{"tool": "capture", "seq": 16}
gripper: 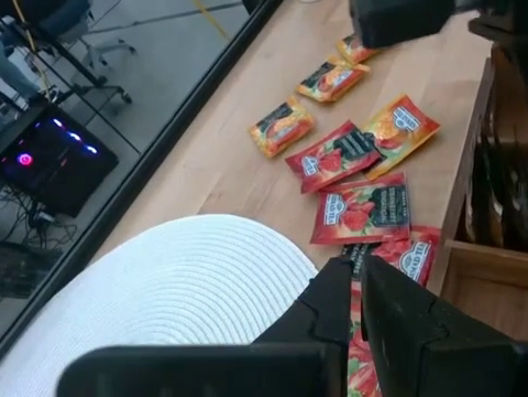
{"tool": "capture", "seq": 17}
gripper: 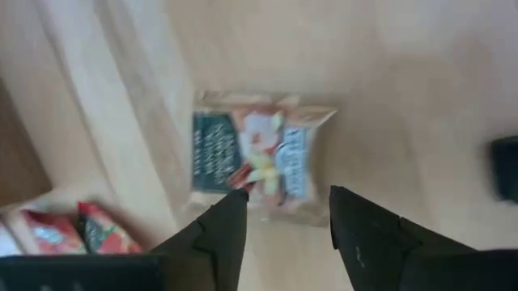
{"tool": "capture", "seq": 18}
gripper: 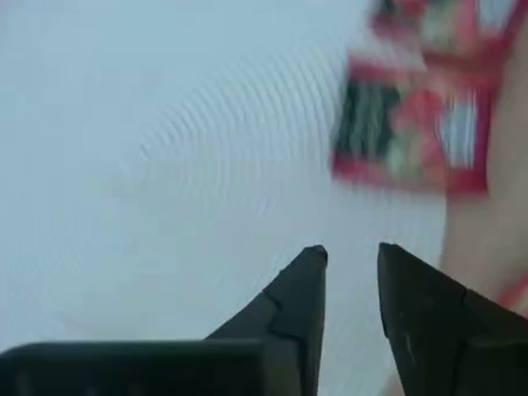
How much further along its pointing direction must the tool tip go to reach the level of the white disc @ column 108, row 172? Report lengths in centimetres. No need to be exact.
12 centimeters
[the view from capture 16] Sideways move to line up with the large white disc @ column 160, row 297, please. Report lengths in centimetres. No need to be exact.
15 centimeters to the left
